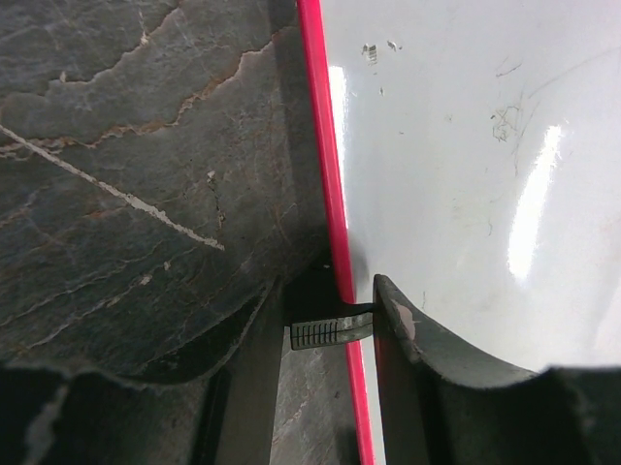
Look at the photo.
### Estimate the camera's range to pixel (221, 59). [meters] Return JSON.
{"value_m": 0.121}

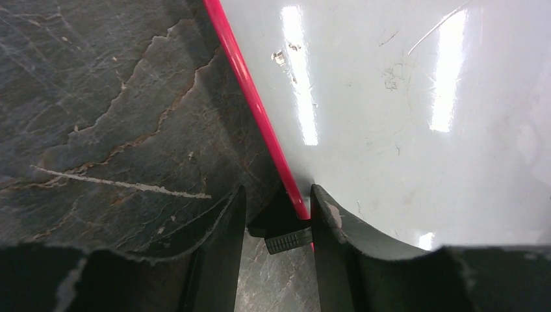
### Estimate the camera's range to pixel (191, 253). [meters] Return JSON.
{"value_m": 0.066}

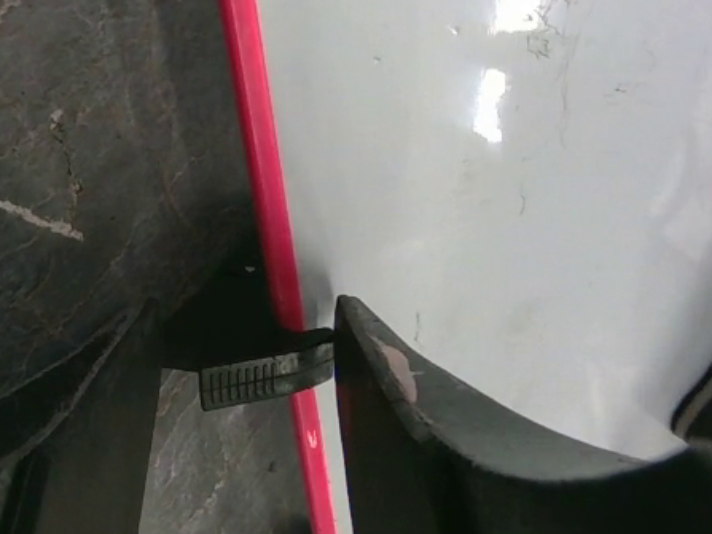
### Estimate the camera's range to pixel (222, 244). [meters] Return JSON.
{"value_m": 0.170}

